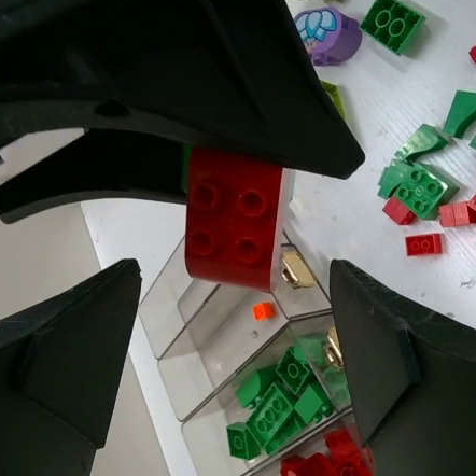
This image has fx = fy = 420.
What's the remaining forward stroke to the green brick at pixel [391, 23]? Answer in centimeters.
24.8 centimeters
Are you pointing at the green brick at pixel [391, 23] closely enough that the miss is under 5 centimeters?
no
